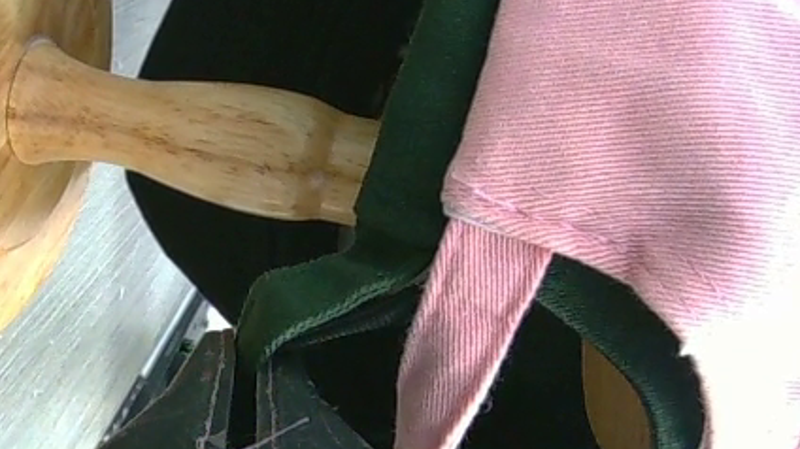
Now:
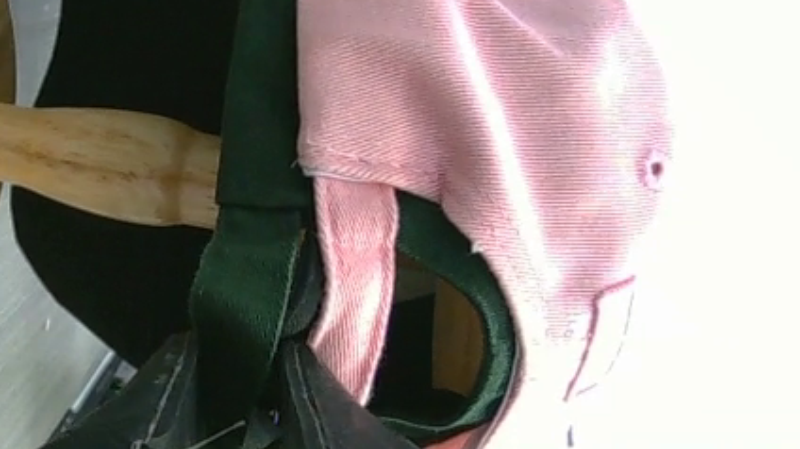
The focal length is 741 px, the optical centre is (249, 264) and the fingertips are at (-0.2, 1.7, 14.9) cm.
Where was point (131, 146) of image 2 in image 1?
[266, 133]
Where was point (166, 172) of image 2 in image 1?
[307, 164]
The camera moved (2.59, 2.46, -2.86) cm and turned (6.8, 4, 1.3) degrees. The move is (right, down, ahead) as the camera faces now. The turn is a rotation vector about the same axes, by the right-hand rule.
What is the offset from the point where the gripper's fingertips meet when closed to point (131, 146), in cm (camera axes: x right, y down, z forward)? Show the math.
Same point in image 1: (266, 133)
Lens distortion: small
Corrected for the turn = (266, 133) rotated by (-6.8, -4, -1.3) degrees = (212, 222)
Parallax in x = 212 − 131 = 81 px
Pixels from centre = 212 − 249 = -37 px
Depth = (focal length × move right − pixels from centre × move ahead) ÷ parallax = (741 × 2.59 − (-37) × (-2.86)) ÷ 81 = (1919.19 − 105.82) ÷ 81 = 1813.37 ÷ 81 = 22.4 cm
Right of the camera = (x − centre x) × depth ÷ focal length = (131 − 249) × 22.4 ÷ 741 = -3.6 cm
Down from the camera = (y − centre y) × depth ÷ focal length = (146 − 264) × 22.4 ÷ 741 = -3.6 cm
From the fingertips = (right, down, depth) − fingertips = (-3.6, -3.6, 22.4) − (-0.2, 1.7, 14.9) = (-3.4, -5.3, 7.5) cm
Between the fingers? no
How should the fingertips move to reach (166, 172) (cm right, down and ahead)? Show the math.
Same point in image 1: (307, 164)
Lens distortion: small
Corrected for the turn = (307, 164) rotated by (-6.8, -4, -1.3) degrees = (254, 252)
Parallax in x = 254 − 166 = 88 px
Pixels from centre = 254 − 249 = 5 px
Depth = (focal length × move right − pixels from centre × move ahead) ÷ parallax = (741 × 2.59 − 5 × (-2.86)) ÷ 88 = (1919.19 − (-14.3)) ÷ 88 = 1933.49 ÷ 88 = 22.0 cm
Right of the camera = (x − centre x) × depth ÷ focal length = (166 − 249) × 22.0 ÷ 741 = -2.5 cm
Down from the camera = (y − centre y) × depth ÷ focal length = (172 − 264) × 22.0 ÷ 741 = -2.7 cm
From the fingertips = (right, down, depth) − fingertips = (-2.5, -2.7, 22.0) − (-0.2, 1.7, 14.9) = (-2.3, -4.4, 7.1) cm
Between the fingers? no
